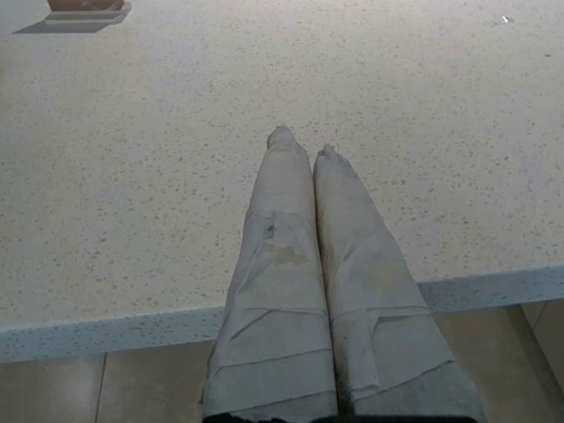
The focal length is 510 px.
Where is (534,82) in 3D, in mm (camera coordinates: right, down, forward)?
(217, -112, 446)

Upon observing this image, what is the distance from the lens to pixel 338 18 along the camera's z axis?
21.69 inches

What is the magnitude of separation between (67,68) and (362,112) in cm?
31.3

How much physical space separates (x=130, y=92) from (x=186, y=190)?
0.519 ft

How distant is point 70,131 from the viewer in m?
0.448

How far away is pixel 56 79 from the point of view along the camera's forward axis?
514 millimetres

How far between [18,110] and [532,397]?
43.96 inches

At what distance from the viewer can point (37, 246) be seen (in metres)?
0.359

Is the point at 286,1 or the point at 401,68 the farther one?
the point at 286,1

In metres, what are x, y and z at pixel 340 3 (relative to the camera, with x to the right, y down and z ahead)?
(0.065, -0.234, 0.575)

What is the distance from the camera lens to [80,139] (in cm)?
43.9

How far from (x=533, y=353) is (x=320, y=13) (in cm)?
96.4

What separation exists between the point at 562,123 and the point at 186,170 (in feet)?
0.973

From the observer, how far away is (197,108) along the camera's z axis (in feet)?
1.503

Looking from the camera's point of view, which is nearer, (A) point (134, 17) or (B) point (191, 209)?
(B) point (191, 209)

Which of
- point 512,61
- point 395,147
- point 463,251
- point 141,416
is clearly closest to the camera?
point 463,251

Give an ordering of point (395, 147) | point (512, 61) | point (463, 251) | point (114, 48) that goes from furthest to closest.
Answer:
point (114, 48) → point (512, 61) → point (395, 147) → point (463, 251)

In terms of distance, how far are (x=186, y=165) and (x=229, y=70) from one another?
13.8cm

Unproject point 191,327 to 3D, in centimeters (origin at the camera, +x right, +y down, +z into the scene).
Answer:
(-5.7, 7.2, 32.2)

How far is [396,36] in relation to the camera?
1.697ft

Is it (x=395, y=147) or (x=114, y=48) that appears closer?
(x=395, y=147)

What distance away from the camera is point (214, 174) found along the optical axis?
0.396 m

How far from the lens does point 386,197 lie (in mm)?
367
